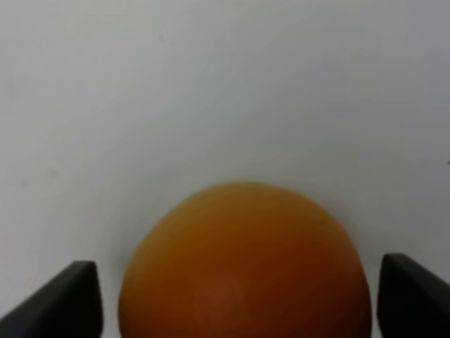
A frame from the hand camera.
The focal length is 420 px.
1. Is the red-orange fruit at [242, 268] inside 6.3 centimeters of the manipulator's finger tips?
yes
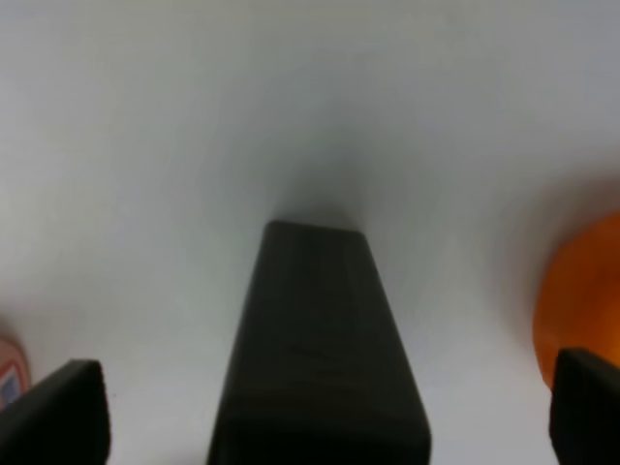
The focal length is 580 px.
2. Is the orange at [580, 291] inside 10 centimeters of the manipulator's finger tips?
yes
